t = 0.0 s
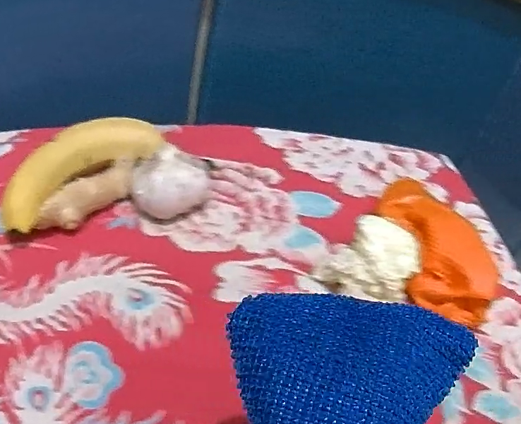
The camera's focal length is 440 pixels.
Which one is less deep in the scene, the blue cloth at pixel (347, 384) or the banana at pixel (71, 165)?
The blue cloth is nearer the lens.

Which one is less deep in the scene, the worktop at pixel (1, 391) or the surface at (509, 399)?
That's the worktop at pixel (1, 391).

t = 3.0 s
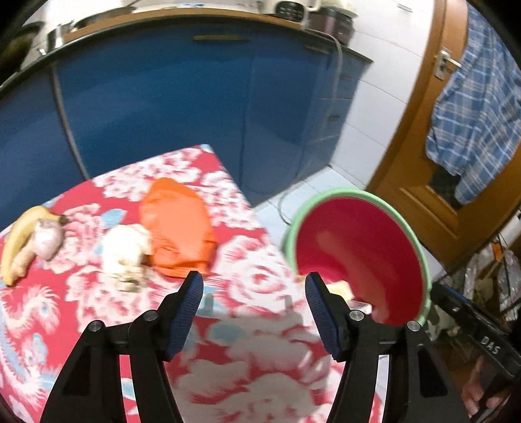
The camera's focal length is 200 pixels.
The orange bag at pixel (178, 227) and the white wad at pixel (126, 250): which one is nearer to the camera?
The white wad.

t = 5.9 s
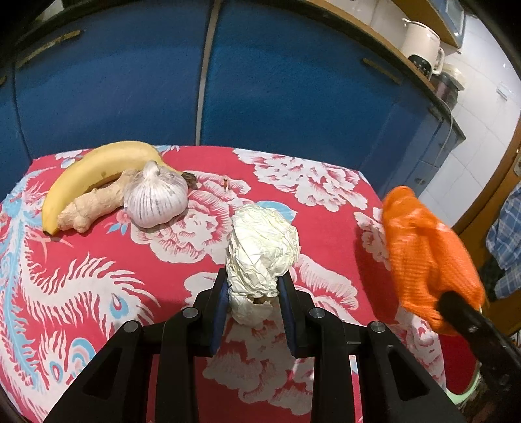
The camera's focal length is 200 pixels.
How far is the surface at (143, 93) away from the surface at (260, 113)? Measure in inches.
They're about 8.3 in apart.

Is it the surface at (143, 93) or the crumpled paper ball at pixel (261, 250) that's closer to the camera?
It looks like the crumpled paper ball at pixel (261, 250) is nearer.

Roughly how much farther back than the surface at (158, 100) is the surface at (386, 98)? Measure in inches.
That's about 4.0 in.

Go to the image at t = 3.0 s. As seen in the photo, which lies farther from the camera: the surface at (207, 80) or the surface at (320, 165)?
The farther one is the surface at (320, 165).

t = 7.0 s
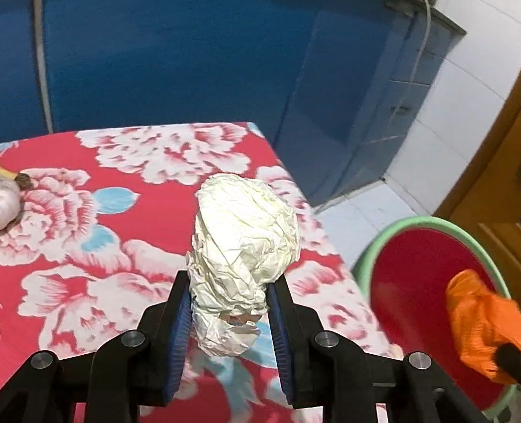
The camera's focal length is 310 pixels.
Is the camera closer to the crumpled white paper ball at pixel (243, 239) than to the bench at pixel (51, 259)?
Yes

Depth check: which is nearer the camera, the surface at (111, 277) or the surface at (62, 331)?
Should be the surface at (62, 331).

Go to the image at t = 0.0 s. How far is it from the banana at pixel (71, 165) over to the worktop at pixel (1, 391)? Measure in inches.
That's roughly 6.6 in.

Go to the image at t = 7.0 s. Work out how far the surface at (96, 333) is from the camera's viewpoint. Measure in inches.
6.2 in.

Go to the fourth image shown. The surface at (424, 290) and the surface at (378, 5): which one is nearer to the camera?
It's the surface at (424, 290).

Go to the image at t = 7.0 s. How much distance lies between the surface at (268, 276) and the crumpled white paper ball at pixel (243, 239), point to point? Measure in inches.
Somewhere around 0.7 in.

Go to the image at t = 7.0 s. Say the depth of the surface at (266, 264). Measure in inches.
The surface at (266, 264) sits about 4.2 in away.

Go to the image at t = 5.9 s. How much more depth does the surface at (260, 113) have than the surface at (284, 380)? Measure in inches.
The surface at (260, 113) is farther by 9.4 in.

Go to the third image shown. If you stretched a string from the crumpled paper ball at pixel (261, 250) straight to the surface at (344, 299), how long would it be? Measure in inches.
approx 3.6 in

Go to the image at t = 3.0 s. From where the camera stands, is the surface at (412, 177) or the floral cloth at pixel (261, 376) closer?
It looks like the floral cloth at pixel (261, 376) is nearer.

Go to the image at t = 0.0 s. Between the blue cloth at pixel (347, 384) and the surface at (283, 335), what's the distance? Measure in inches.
I'd say 0.8 in.

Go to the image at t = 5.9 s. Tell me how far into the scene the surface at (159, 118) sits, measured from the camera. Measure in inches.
It's roughly 11.0 in from the lens.

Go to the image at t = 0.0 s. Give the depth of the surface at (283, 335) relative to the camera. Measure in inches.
Roughly 4.0 in from the viewpoint.

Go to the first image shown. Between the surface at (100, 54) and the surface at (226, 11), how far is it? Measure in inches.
5.4 in or so.

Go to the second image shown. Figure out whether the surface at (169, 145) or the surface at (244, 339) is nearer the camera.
That would be the surface at (244, 339).

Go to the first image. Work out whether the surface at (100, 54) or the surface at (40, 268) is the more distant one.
My answer is the surface at (100, 54).

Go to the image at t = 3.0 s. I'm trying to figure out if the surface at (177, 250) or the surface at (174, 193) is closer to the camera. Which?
The nearer one is the surface at (177, 250).

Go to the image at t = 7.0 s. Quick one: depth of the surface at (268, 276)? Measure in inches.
Looks like 4.2 in.

